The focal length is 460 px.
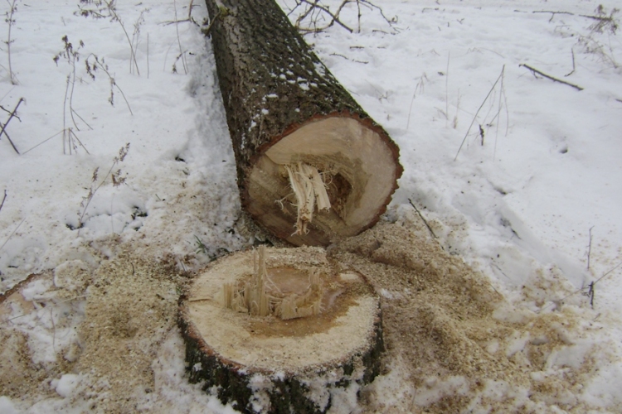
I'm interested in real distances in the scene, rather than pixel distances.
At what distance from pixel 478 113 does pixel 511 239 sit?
1.27 meters

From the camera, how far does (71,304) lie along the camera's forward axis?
6.60ft

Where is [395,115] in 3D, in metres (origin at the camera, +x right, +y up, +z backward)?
(0.60, 0.65, -3.27)

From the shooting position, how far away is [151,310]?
1983mm

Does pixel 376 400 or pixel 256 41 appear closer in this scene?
pixel 376 400

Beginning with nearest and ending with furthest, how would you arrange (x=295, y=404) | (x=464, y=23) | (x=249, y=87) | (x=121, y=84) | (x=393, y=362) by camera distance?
(x=295, y=404), (x=393, y=362), (x=249, y=87), (x=121, y=84), (x=464, y=23)

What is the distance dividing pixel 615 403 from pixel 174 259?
6.31 ft

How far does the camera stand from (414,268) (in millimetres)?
2301

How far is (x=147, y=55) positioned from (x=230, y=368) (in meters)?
3.01

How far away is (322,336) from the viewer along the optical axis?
1643 mm

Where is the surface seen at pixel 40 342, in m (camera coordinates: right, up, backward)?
(-1.09, -0.54, -1.86)

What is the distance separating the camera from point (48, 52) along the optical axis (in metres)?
3.65

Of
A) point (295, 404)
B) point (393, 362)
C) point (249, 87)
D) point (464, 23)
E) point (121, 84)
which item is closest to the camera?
point (295, 404)

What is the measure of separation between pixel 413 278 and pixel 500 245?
0.50 meters

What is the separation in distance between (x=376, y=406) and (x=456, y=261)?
92 centimetres

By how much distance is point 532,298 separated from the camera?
2.12 meters

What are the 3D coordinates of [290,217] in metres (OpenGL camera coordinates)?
(-0.11, -0.05, -2.42)

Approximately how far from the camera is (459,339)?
73.9 inches

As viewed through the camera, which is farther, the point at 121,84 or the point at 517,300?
the point at 121,84

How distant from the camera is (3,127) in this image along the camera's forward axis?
8.45 ft

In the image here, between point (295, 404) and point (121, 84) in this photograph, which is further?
point (121, 84)

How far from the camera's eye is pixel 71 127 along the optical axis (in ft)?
9.27

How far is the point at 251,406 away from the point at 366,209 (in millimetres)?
1226
